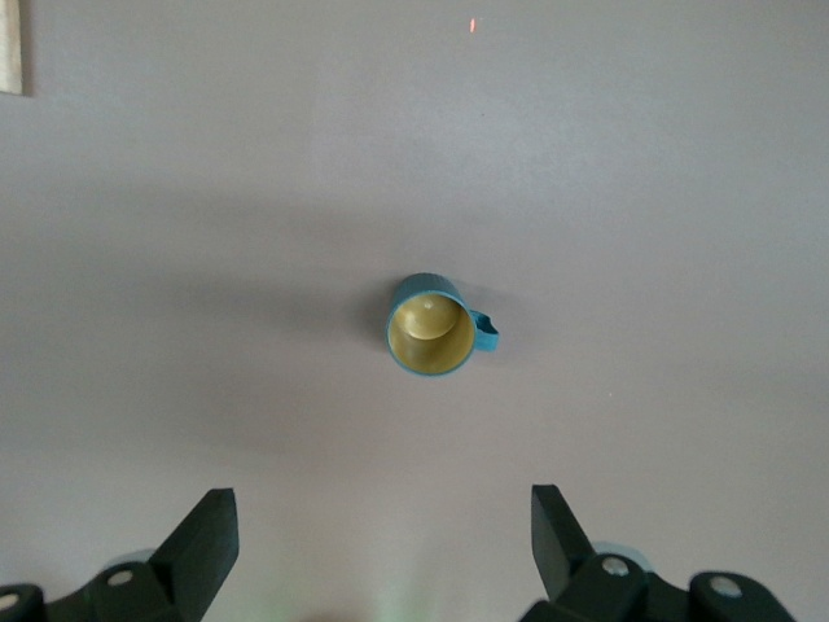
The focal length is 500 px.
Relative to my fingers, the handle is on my right.
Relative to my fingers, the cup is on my right.
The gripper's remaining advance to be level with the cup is 38.1 cm.
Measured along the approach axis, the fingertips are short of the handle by 30.8 cm.
